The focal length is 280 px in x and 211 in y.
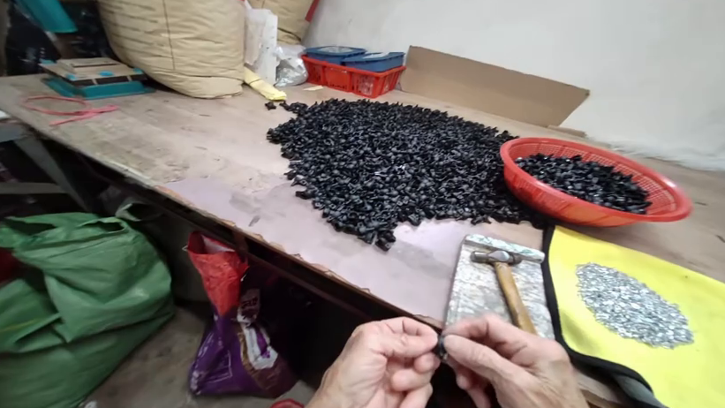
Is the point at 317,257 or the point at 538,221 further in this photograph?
the point at 538,221

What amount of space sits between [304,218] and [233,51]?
708mm

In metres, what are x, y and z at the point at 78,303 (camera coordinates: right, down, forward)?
(-0.588, 0.271, 0.611)

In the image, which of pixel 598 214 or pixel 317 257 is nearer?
pixel 317 257

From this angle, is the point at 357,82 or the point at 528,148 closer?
the point at 528,148

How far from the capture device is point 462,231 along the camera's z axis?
17.54 inches

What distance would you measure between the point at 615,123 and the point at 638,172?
1.470 ft

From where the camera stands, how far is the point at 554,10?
70.6 cm

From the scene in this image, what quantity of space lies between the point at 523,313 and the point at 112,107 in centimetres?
96.1

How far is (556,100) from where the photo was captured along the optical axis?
0.86m

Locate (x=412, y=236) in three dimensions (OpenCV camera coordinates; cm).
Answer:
(7.6, 6.4, 42.3)

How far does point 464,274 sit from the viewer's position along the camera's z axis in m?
0.36

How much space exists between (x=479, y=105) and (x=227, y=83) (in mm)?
837

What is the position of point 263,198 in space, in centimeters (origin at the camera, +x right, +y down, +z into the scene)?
(-16.0, -1.2, 45.5)

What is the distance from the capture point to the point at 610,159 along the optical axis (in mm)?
568

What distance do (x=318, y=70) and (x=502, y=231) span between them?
0.91 meters

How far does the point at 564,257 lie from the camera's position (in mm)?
412

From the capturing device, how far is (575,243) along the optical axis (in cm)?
44.1

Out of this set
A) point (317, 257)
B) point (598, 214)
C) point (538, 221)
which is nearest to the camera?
point (317, 257)

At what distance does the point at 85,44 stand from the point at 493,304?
1.85 metres

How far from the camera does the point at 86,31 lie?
112.0 cm

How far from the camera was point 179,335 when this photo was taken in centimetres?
92.0

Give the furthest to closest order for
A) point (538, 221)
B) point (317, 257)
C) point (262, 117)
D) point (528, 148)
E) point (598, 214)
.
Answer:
point (262, 117)
point (528, 148)
point (538, 221)
point (598, 214)
point (317, 257)
